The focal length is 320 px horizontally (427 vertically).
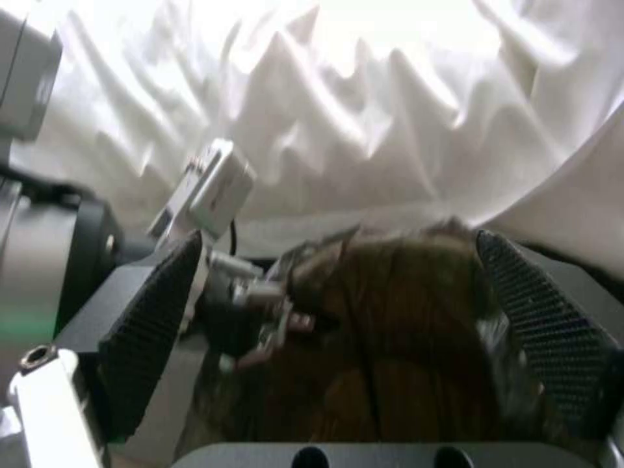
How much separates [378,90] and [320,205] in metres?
0.100

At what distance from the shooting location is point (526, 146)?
26.6cm

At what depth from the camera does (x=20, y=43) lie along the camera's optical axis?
0.135 metres

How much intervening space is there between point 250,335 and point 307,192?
125 mm

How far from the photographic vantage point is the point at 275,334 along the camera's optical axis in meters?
0.263

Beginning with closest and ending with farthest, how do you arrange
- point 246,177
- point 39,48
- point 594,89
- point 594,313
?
point 594,313, point 39,48, point 246,177, point 594,89

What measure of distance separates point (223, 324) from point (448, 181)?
21.8cm

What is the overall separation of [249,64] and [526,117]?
246 mm

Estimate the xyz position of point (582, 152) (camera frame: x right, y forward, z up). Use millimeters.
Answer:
(224, 260, 52)

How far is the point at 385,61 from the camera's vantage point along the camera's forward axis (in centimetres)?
28.1

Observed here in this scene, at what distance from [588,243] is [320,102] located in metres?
0.331

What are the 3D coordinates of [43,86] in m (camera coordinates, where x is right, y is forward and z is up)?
(-0.127, 0.147, 0.052)

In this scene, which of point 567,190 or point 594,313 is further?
point 567,190

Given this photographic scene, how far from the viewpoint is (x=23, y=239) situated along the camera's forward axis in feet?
0.464

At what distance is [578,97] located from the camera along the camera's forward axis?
9.74 inches

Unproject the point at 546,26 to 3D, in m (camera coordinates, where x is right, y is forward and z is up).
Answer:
(0.183, 0.245, 0.122)

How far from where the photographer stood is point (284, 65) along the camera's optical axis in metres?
0.295

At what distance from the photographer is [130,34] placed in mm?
308

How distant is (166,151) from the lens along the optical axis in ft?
1.046

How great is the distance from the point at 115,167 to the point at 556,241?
0.498 metres

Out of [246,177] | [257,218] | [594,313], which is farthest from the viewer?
[257,218]

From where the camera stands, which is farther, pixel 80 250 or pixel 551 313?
pixel 80 250

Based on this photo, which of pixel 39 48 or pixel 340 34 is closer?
pixel 39 48
